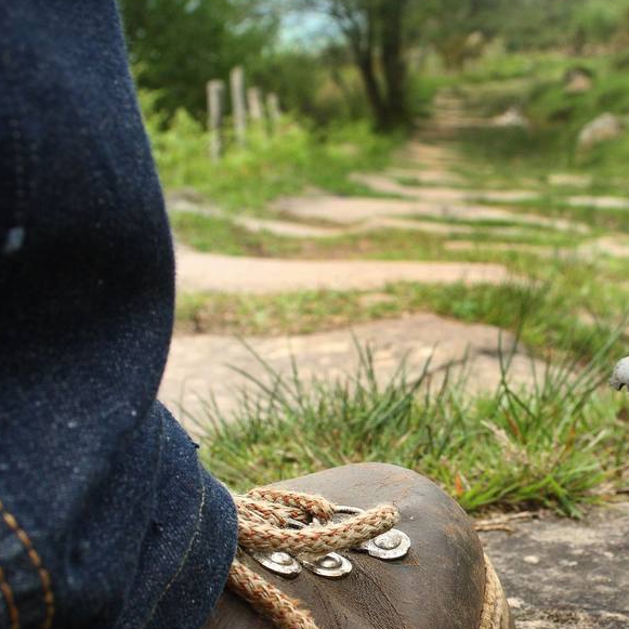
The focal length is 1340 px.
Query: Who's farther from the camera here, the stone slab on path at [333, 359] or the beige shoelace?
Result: stone slab on path
